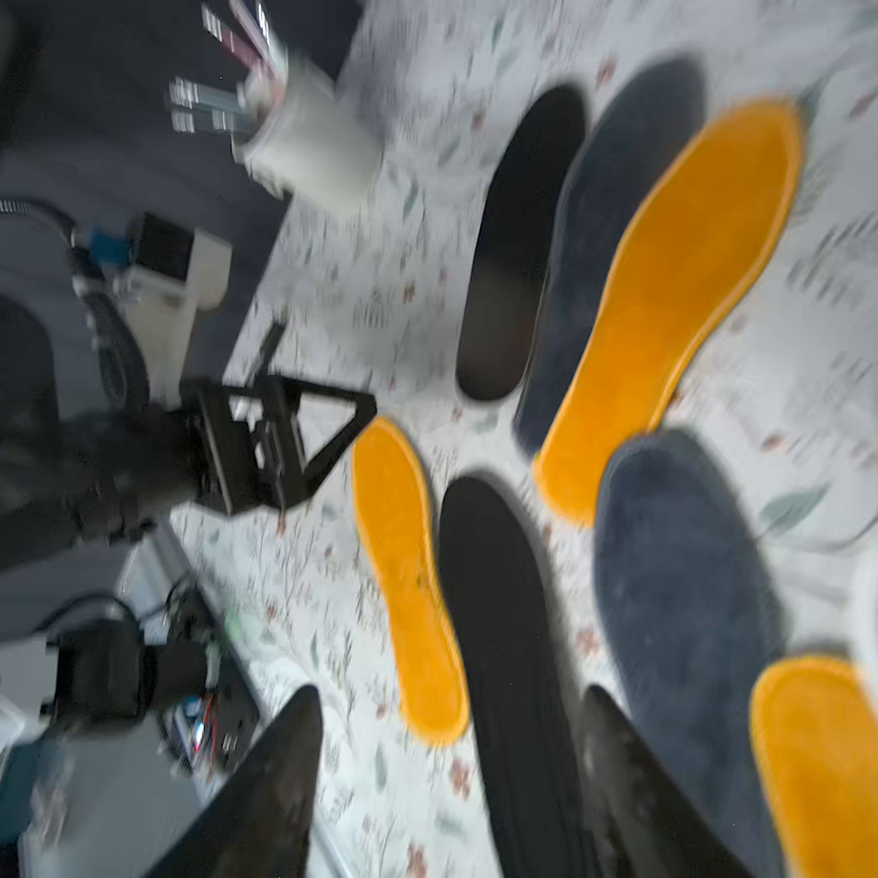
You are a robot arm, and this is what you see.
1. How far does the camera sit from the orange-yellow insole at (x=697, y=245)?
approx. 27.1 cm
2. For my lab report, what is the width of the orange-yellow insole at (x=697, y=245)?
approx. 6.8 cm
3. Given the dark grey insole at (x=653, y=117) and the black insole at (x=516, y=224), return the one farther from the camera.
the black insole
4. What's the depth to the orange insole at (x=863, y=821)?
approx. 18.8 cm
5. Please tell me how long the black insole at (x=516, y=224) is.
approx. 22.7 cm
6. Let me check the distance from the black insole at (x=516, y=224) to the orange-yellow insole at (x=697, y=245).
approx. 13.6 cm
